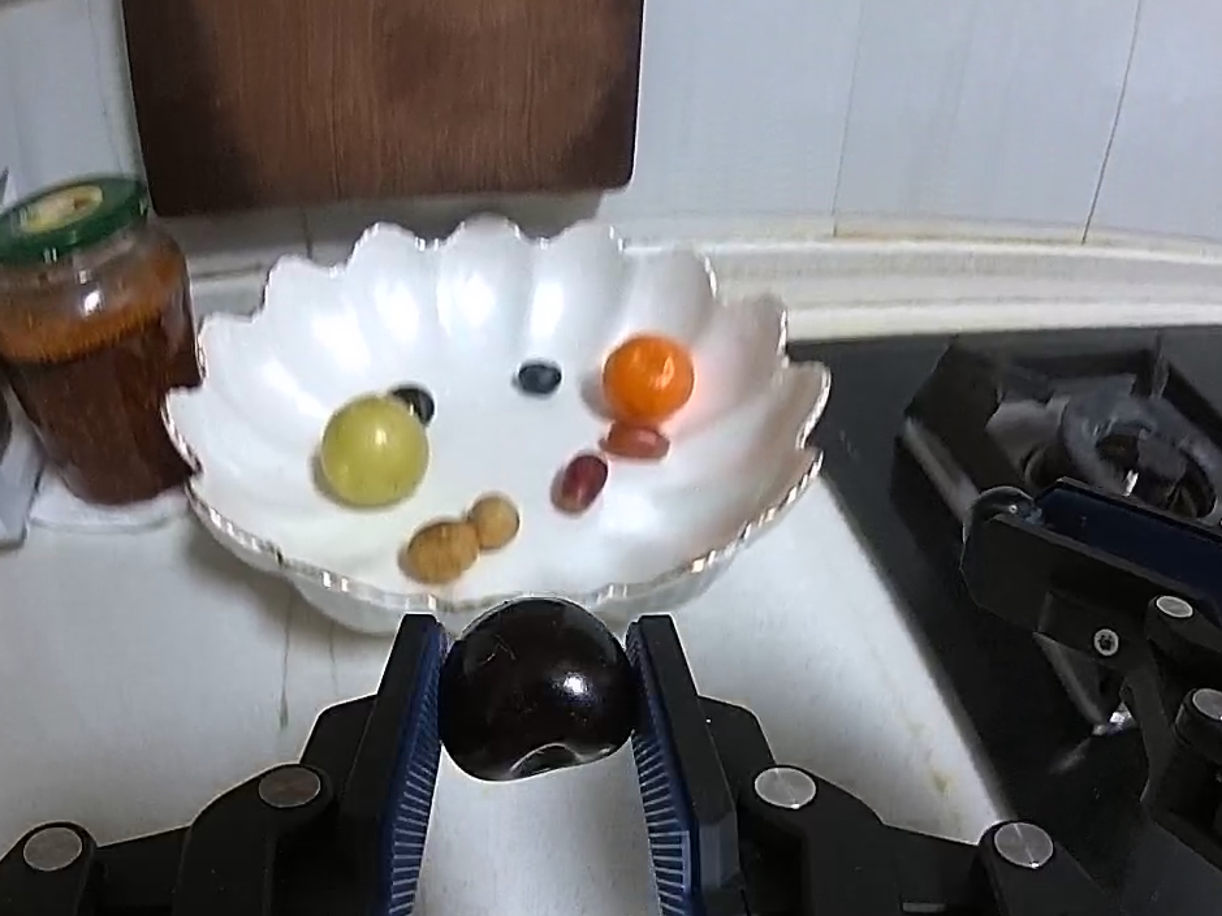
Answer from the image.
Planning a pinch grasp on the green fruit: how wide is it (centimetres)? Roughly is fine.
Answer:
5 centimeters.
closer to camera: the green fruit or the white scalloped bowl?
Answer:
The green fruit.
